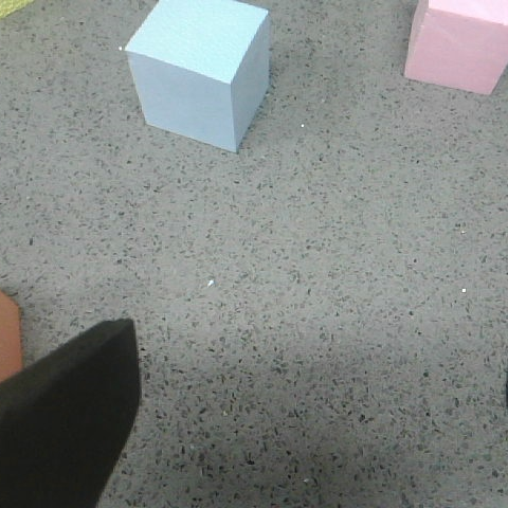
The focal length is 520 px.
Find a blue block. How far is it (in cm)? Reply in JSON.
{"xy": [199, 52], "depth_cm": 27.9}
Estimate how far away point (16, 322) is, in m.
0.258
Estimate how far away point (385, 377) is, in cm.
26.8
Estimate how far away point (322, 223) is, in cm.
30.7
